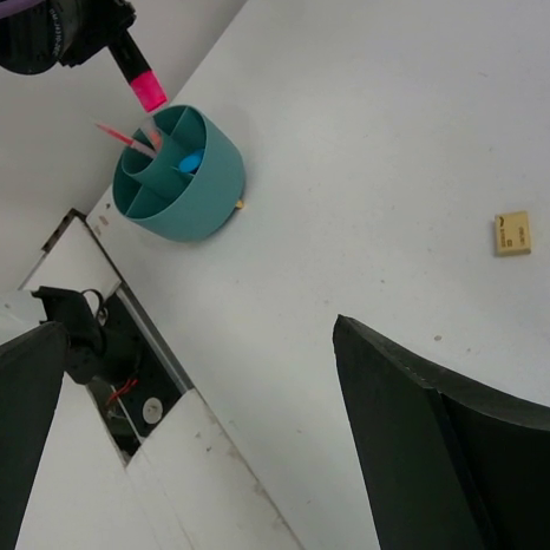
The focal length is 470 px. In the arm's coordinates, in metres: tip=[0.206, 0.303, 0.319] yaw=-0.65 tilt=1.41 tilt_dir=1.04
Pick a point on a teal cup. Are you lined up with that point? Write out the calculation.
Teal cup: at (181, 207)
Going straight down, the gripper lands at: (435, 438)
Gap right in the picture ≈ -0.182 m
Gap up in the picture ≈ 0.241 m
Picture right, in the arm's axes = (cos(yaw), sin(yaw)) = (cos(-0.65), sin(-0.65)) = (0.796, -0.605)
Picture up, in the arm's axes = (-sin(yaw), cos(yaw)) = (0.605, 0.796)
Move = gap right * picture right + gap up * picture up = -0.182 * (0.796, -0.605) + 0.241 * (0.605, 0.796) = (0.001, 0.302) m
Goal = tip + move = (0.206, 0.303) + (0.001, 0.302) = (0.207, 0.605) m
Length of the move = sqrt(0.001^2 + 0.302^2) = 0.302 m
Lined up (within 0.02 m)? 0.302 >= 0.02, so no
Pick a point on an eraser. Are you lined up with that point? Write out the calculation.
Eraser: at (511, 226)
Going straight down, the gripper lands at: (435, 438)
Gap right in the picture ≈ 0.095 m
Gap up in the picture ≈ 0.149 m
Picture right, in the arm's axes = (cos(yaw), sin(yaw)) = (cos(-0.65), sin(-0.65)) = (0.796, -0.605)
Picture up, in the arm's axes = (-sin(yaw), cos(yaw)) = (0.605, 0.796)
Move = gap right * picture right + gap up * picture up = 0.095 * (0.796, -0.605) + 0.149 * (0.605, 0.796) = (0.166, 0.061) m
Goal = tip + move = (0.206, 0.303) + (0.166, 0.061) = (0.372, 0.364) m
Length of the move = sqrt(0.166^2 + 0.061^2) = 0.177 m
Lined up (within 0.02 m)? 0.177 >= 0.02, so no
